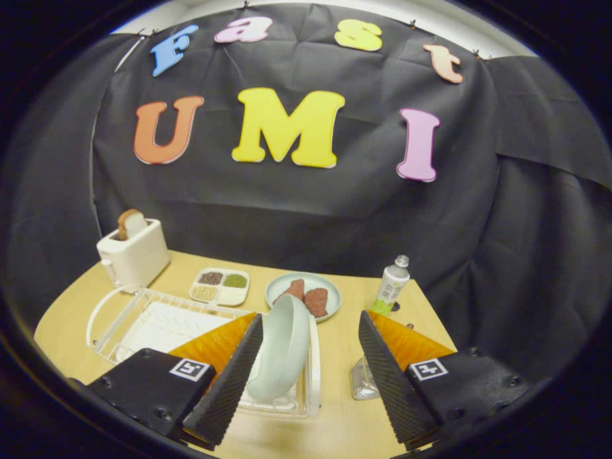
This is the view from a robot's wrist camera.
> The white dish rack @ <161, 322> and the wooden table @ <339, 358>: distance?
Just about 40.2cm.
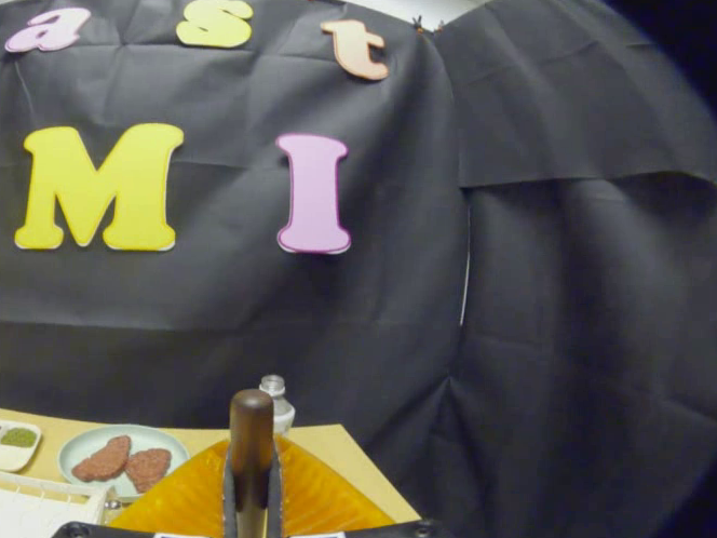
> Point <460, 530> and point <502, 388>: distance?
Just about 46.5cm.
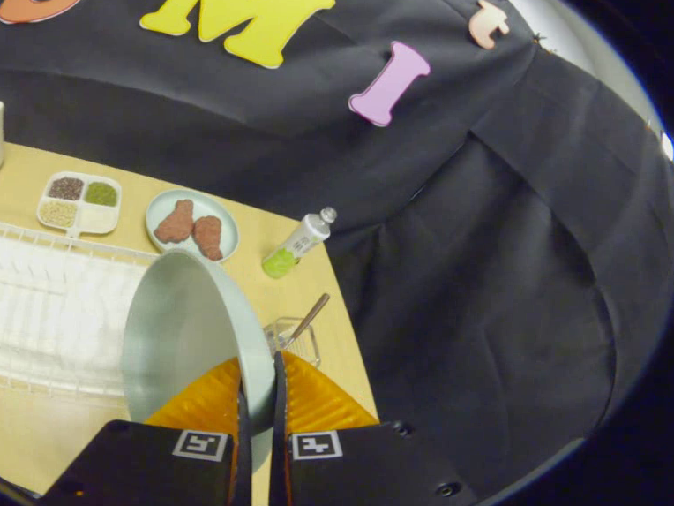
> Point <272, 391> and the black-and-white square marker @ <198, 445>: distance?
Just about 5.4cm.
